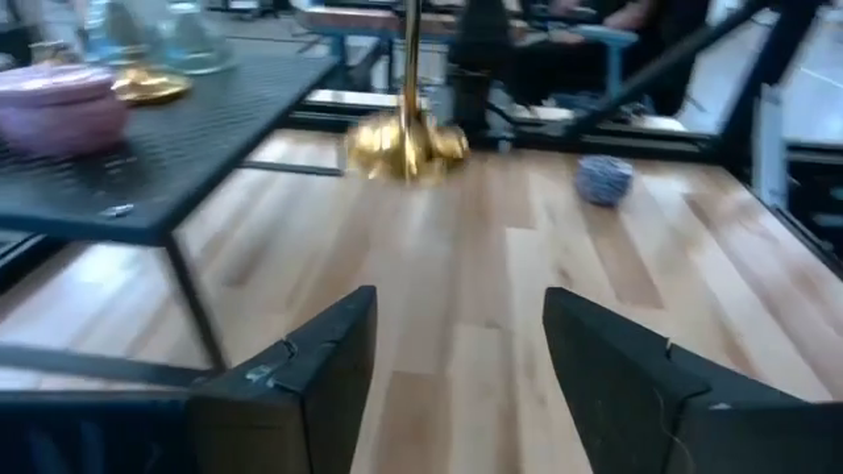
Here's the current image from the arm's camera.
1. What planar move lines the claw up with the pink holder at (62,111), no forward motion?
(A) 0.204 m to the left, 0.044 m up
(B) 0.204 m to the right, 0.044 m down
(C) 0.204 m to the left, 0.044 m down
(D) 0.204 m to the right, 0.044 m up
(A) 0.204 m to the left, 0.044 m up
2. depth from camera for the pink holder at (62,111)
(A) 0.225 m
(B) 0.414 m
(A) 0.225 m
